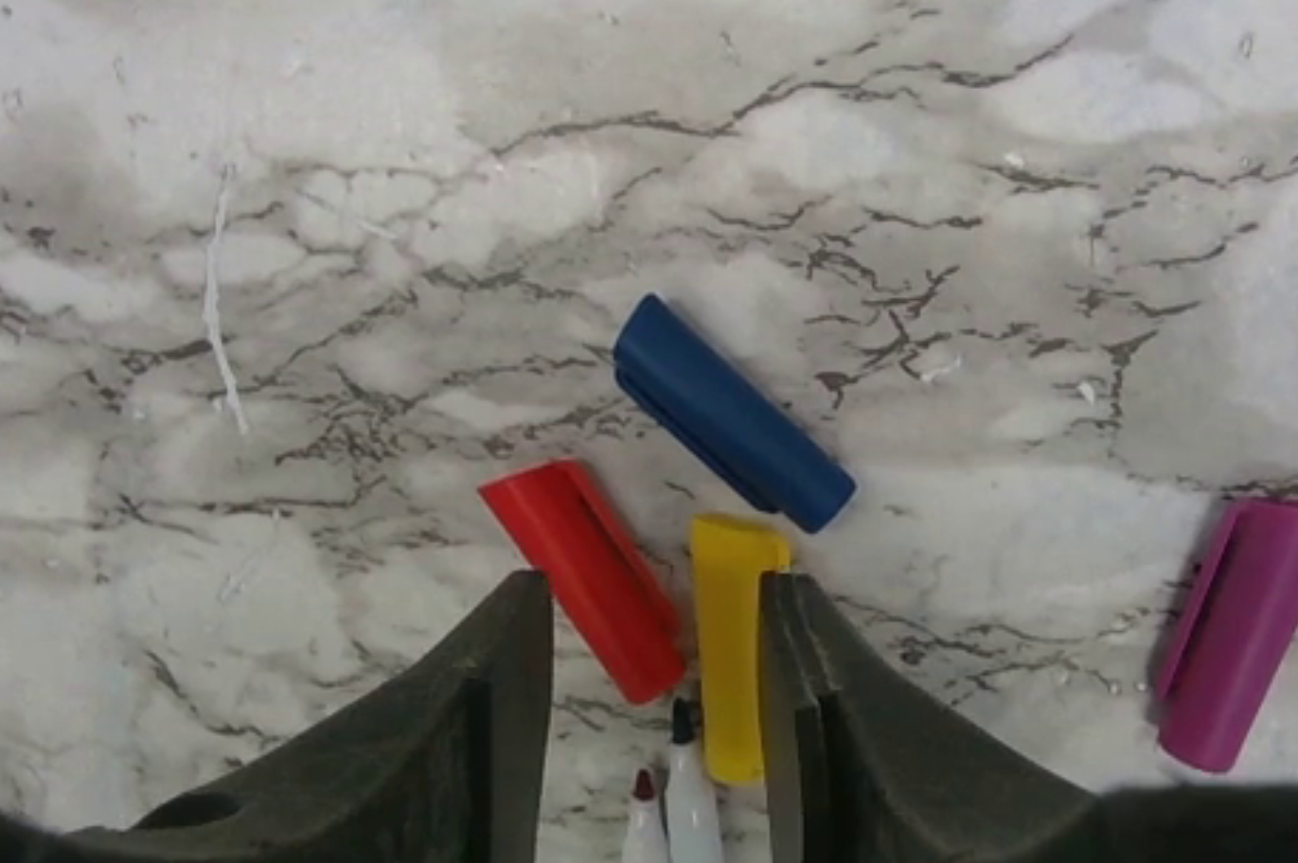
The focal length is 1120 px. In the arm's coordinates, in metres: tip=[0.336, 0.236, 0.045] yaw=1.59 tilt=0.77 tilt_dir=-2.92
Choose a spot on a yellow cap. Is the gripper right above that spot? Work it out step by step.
Yellow cap: at (731, 549)
Going straight down, the gripper lands at: (685, 559)
Offset right in the image ≈ 0.007 m
Offset up in the image ≈ 0.002 m
Image right, in the arm's axes = (cos(yaw), sin(yaw)) = (cos(1.59), sin(1.59)) = (-0.019, 1.000)
Image up, in the arm's axes = (-sin(yaw), cos(yaw)) = (-1.000, -0.019)
Move = offset right · image right + offset up · image up = 0.007 · (-0.019, 1.000) + 0.002 · (-1.000, -0.019) = (-0.002, 0.007) m
Target = tip + move = (0.336, 0.236) + (-0.002, 0.007) = (0.334, 0.243) m
Distance to move = √((-0.002)² + 0.007²) = 0.007 m
Lined up (within 0.02 m)? 0.007 < 0.02, so yes
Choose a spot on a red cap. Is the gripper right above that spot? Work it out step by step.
Red cap: at (552, 509)
Going straight down, the gripper lands at: (685, 559)
Offset right in the image ≈ -0.020 m
Offset up in the image ≈ 0.007 m
Image right, in the arm's axes = (cos(yaw), sin(yaw)) = (cos(1.59), sin(1.59)) = (-0.019, 1.000)
Image up, in the arm's axes = (-sin(yaw), cos(yaw)) = (-1.000, -0.019)
Move = offset right · image right + offset up · image up = -0.020 · (-0.019, 1.000) + 0.007 · (-1.000, -0.019) = (-0.007, -0.020) m
Target = tip + move = (0.336, 0.236) + (-0.007, -0.020) = (0.329, 0.216) m
Distance to move = √((-0.007)² + (-0.020)²) = 0.021 m
Lined up (within 0.02 m)? 0.021 ≥ 0.02, so no
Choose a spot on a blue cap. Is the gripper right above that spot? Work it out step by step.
Blue cap: at (666, 367)
Going straight down, the gripper lands at: (685, 559)
Offset right in the image ≈ -0.001 m
Offset up in the image ≈ 0.029 m
Image right, in the arm's axes = (cos(yaw), sin(yaw)) = (cos(1.59), sin(1.59)) = (-0.019, 1.000)
Image up, in the arm's axes = (-sin(yaw), cos(yaw)) = (-1.000, -0.019)
Move = offset right · image right + offset up · image up = -0.001 · (-0.019, 1.000) + 0.029 · (-1.000, -0.019) = (-0.029, -0.002) m
Target = tip + move = (0.336, 0.236) + (-0.029, -0.002) = (0.307, 0.234) m
Distance to move = √((-0.029)² + (-0.002)²) = 0.029 m
Lined up (within 0.02 m)? 0.029 ≥ 0.02, so no
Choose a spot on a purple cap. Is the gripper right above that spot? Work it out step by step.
Purple cap: at (1273, 549)
Going straight down, the gripper lands at: (685, 559)
Offset right in the image ≈ 0.083 m
Offset up in the image ≈ 0.004 m
Image right, in the arm's axes = (cos(yaw), sin(yaw)) = (cos(1.59), sin(1.59)) = (-0.019, 1.000)
Image up, in the arm's axes = (-sin(yaw), cos(yaw)) = (-1.000, -0.019)
Move = offset right · image right + offset up · image up = 0.083 · (-0.019, 1.000) + 0.004 · (-1.000, -0.019) = (-0.006, 0.083) m
Target = tip + move = (0.336, 0.236) + (-0.006, 0.083) = (0.330, 0.319) m
Distance to move = √((-0.006)² + 0.083²) = 0.083 m
Lined up (within 0.02 m)? 0.083 ≥ 0.02, so no
